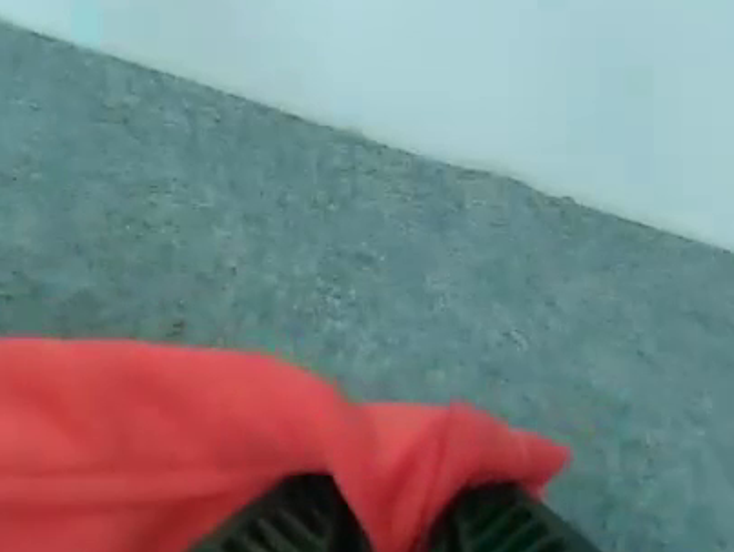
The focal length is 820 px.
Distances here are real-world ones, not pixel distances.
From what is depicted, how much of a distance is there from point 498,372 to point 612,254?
0.123 metres

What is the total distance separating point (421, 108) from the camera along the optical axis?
0.513 metres

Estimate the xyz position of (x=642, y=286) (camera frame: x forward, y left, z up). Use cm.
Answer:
(48.2, -16.6, -0.6)

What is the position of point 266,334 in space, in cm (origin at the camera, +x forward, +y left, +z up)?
(41.3, 4.9, -2.9)

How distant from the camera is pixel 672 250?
0.505 meters

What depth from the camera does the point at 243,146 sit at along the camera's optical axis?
0.482 meters

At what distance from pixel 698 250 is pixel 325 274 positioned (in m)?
0.245

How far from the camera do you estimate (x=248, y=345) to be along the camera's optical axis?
40.8cm

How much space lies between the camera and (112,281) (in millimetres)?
414

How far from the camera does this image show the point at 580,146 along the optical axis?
50.7 cm

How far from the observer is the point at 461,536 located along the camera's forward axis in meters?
0.107

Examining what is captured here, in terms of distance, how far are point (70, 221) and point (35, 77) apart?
102 millimetres

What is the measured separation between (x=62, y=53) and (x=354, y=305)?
22.5 cm

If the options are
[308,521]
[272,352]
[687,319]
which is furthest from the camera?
[687,319]

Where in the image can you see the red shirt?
(88,447)

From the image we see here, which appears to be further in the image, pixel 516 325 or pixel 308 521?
pixel 516 325

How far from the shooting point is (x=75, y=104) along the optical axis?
1.561 ft

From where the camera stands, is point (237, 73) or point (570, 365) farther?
point (237, 73)
